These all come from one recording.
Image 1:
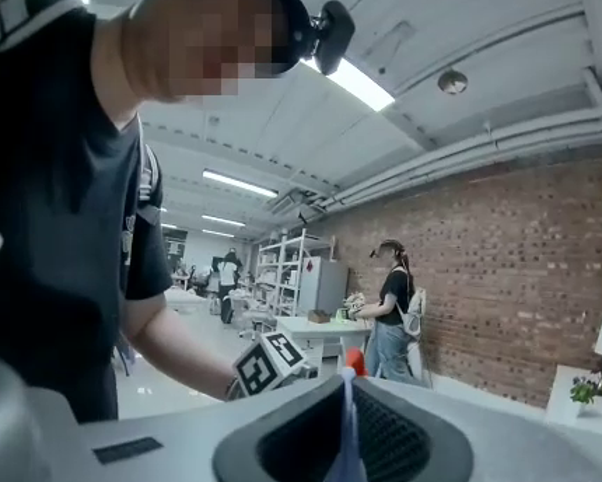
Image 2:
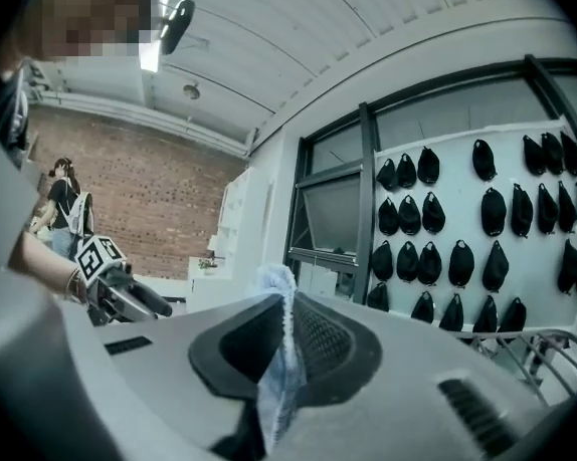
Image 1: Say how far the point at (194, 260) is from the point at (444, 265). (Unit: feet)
18.6 ft.
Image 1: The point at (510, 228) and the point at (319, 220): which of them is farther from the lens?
The point at (319, 220).
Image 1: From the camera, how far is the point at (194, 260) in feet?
18.2 ft.
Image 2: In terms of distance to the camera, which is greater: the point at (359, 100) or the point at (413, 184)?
The point at (359, 100).
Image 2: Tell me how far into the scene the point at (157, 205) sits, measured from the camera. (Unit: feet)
5.8 ft.
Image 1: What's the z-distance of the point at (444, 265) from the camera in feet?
6.0 ft.
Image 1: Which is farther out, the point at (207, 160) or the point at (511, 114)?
The point at (207, 160).
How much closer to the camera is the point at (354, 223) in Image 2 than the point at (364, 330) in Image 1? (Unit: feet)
2.0 ft.
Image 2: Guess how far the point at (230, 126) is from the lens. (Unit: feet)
6.8 ft.
